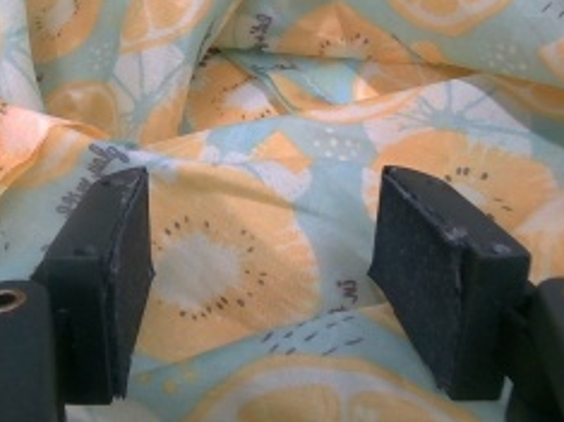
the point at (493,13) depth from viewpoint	143 mm
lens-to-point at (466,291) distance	78 mm
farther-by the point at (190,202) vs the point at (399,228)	32 mm
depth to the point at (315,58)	185 mm
